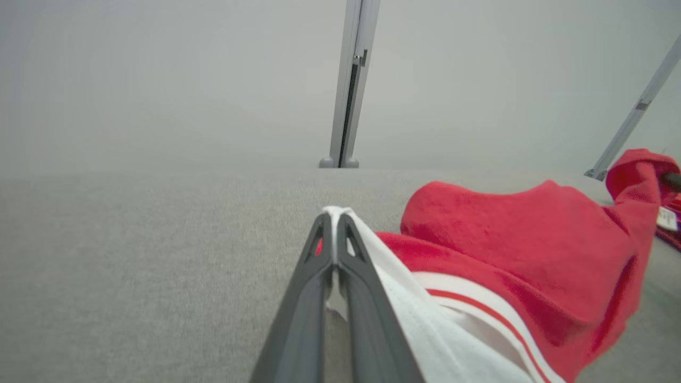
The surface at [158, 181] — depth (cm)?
30.2cm
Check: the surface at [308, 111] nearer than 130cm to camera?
yes
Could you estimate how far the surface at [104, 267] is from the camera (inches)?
7.3in
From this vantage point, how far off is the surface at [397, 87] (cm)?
65.2cm
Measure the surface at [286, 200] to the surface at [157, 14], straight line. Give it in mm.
490mm
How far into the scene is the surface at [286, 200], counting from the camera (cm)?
29.0cm
